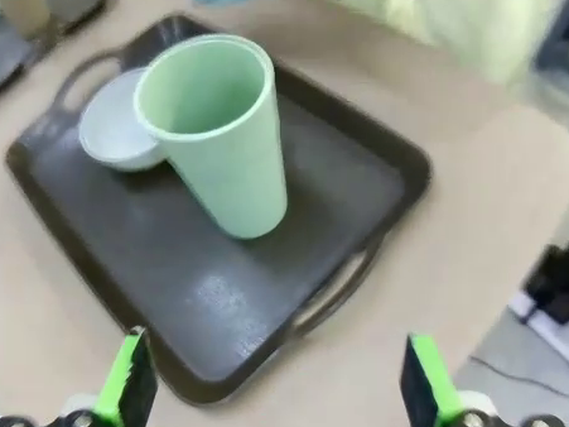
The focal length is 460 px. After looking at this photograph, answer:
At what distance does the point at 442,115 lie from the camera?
1.424ft

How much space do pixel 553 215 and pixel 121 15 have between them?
0.605 m

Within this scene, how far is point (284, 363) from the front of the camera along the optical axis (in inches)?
13.56

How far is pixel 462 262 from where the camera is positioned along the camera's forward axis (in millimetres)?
362

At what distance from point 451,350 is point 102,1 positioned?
25.02 inches

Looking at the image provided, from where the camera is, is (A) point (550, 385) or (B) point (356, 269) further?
(A) point (550, 385)

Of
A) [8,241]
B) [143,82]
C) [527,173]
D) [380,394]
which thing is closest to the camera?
[143,82]

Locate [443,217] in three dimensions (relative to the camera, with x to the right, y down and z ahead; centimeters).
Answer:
(13.9, 0.4, 38.3)

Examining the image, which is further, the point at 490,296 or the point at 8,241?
the point at 8,241

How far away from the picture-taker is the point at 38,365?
36.6 centimetres

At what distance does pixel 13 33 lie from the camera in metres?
0.625

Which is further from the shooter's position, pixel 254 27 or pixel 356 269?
pixel 254 27

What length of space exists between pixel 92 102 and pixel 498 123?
41.4 cm

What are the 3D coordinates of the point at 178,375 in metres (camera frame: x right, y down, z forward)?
(-0.082, 0.127, 0.335)

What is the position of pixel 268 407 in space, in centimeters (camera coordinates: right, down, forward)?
(-1.2, 14.9, 33.0)

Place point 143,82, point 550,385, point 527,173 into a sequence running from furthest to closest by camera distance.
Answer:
point 550,385 → point 527,173 → point 143,82

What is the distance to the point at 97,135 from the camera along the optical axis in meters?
0.423

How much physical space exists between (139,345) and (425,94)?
41.0 centimetres

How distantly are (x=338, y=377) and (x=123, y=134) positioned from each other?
316mm

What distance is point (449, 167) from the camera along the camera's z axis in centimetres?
40.5

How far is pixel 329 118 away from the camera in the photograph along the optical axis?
43.5 cm

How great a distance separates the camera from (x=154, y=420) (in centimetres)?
33.5

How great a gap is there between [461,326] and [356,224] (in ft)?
0.403
